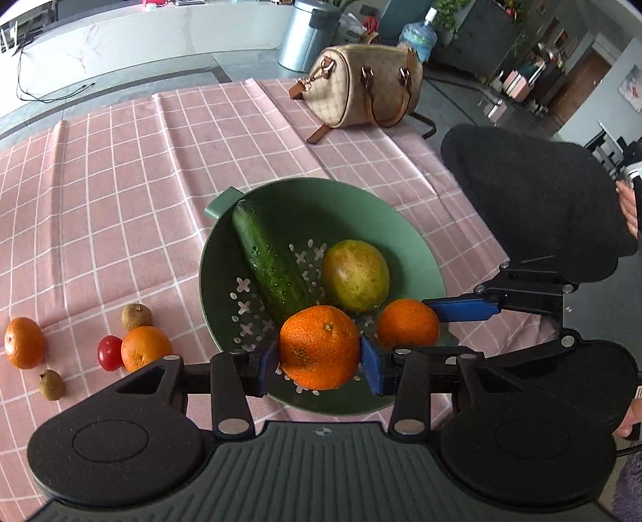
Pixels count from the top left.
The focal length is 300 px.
The green perforated colander at (416, 256) is the destination. Which way should the black sleeve at (534, 200) be pushed: left or right?
left
Which way, closer to the camera or farther from it, must the cucumber at (268, 261) be carried to arrive at the black sleeve at (534, 200)?
farther
i need to know: does the pear at (355, 274) go farther from the camera or closer to the camera when it's moved to the black sleeve at (534, 200)?
farther
